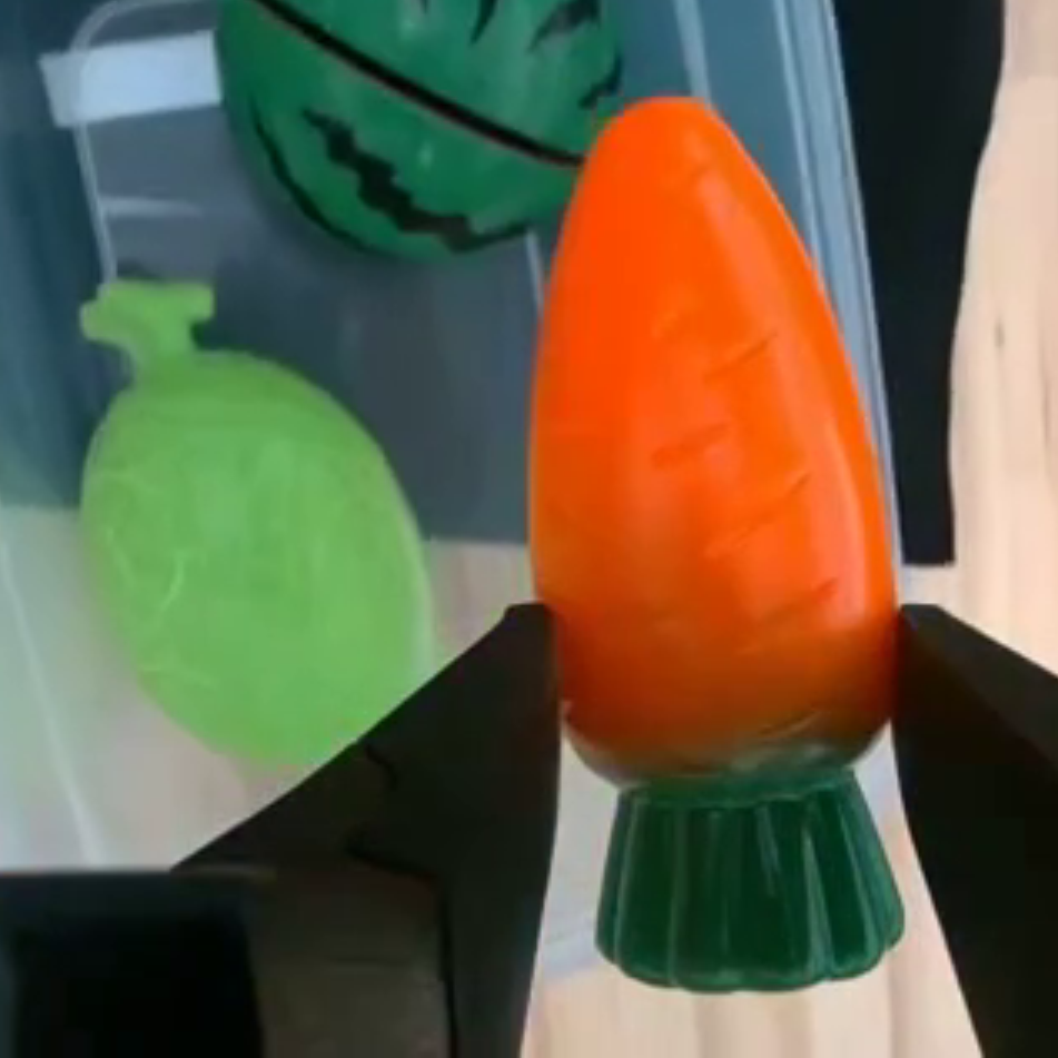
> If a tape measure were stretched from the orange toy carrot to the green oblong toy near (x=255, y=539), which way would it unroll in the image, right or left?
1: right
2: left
2: left
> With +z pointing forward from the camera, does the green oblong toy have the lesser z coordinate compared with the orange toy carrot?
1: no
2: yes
1: no
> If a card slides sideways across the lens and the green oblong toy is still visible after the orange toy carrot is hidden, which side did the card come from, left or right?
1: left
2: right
2: right
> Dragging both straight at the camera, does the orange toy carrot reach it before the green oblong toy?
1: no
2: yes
2: yes
